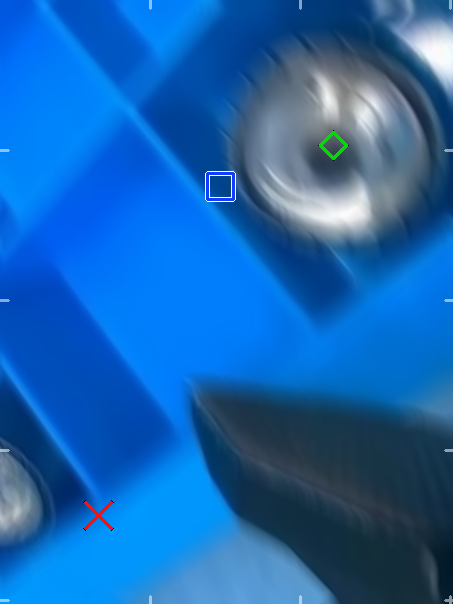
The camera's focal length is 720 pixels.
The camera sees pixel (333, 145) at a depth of 11 centimeters.
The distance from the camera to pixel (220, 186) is 12 centimeters.
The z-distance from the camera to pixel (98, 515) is 12 centimeters.
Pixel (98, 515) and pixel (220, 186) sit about 6 centimeters from each other.
